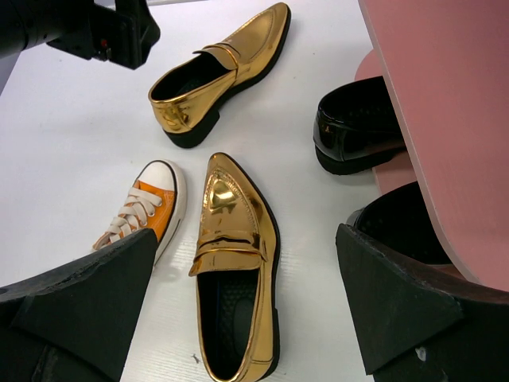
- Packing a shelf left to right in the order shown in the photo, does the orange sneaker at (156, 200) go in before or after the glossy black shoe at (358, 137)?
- before
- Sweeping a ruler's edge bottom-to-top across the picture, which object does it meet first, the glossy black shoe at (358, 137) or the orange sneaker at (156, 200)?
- the orange sneaker
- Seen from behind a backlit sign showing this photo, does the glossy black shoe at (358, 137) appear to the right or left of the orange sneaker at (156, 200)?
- left
